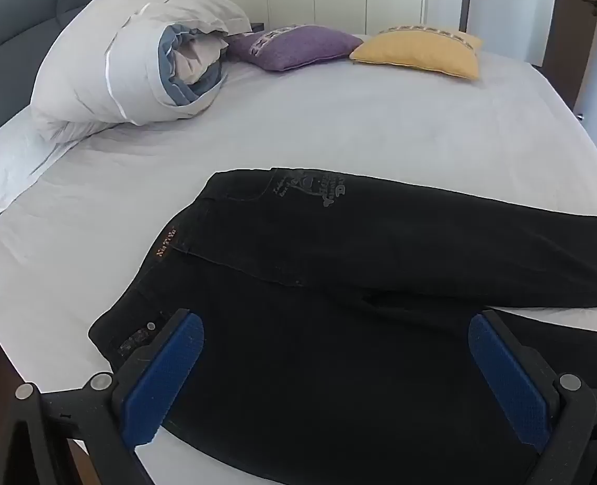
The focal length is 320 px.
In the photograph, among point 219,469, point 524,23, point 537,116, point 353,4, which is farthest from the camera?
point 524,23

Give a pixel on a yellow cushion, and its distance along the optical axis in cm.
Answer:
(424, 51), 77.7 cm

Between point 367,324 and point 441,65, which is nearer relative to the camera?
point 367,324

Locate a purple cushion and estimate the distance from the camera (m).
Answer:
(294, 46), 0.844 m

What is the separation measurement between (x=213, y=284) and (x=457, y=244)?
0.30m

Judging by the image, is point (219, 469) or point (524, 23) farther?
point (524, 23)

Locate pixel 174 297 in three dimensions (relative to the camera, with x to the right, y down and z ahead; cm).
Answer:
(-14.9, 6.6, 36.8)

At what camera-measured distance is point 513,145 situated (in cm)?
53.1

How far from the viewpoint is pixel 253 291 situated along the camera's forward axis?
36.5 centimetres

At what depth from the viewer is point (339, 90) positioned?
0.75 metres

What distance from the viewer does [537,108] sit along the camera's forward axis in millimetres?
636

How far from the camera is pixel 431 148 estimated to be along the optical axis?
1.789ft

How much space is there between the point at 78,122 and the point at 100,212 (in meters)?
0.34

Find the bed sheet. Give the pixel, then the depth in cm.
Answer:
(372, 119), 63.2 cm

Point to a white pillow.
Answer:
(6, 171)

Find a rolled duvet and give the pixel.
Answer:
(137, 56)

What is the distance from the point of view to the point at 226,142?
61.7 cm

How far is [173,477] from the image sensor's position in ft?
0.76

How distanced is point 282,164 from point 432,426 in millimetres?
447

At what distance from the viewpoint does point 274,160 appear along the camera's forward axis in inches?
21.83

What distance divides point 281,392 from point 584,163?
0.70m

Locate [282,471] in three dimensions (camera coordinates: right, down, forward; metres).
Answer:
(-0.021, 0.196, 0.229)
